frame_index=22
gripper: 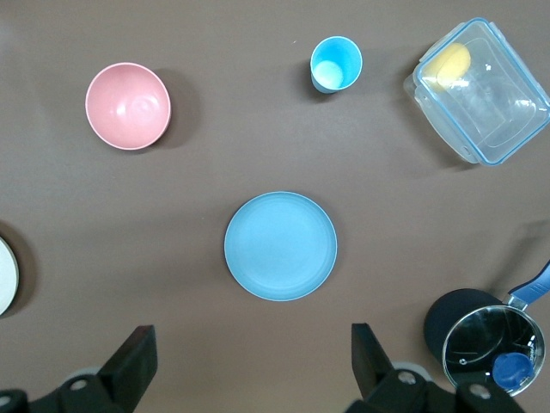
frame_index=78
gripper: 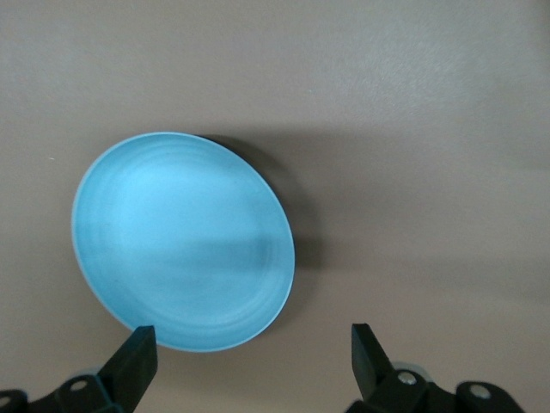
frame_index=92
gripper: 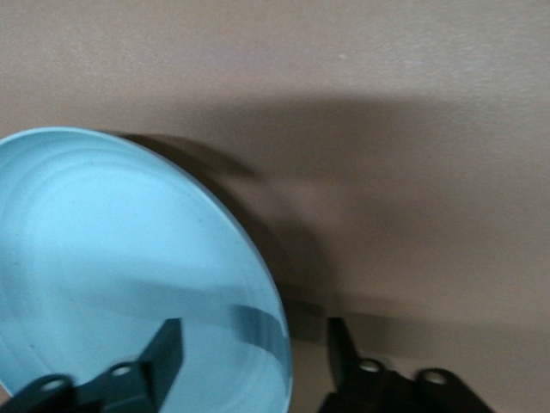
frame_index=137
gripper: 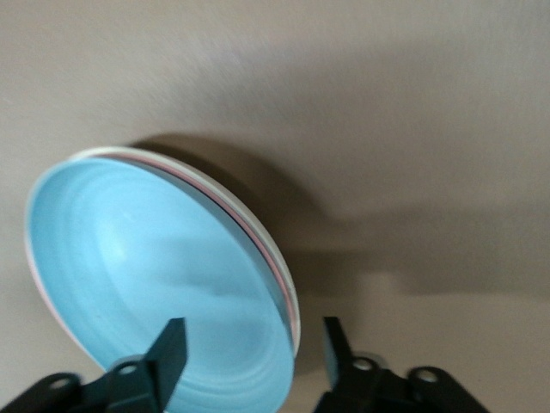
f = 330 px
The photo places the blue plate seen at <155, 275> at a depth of 205 millimeters.
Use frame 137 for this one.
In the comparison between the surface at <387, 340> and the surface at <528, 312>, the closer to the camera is the surface at <528, 312>.
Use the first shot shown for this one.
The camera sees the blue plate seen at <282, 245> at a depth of 605 millimeters.
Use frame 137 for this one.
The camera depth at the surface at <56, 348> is 286 millimeters.
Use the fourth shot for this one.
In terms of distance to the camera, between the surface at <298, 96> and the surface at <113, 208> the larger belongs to the surface at <113, 208>.
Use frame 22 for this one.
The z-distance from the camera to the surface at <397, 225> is 604 millimeters.
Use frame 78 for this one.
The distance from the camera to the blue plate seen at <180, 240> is 302 millimeters.
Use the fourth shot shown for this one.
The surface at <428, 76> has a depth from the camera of 135 millimeters.
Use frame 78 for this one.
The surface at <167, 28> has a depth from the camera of 255 millimeters.
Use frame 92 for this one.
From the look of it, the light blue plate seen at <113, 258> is 181 millimeters from the camera.
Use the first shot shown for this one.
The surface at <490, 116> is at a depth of 535 millimeters.
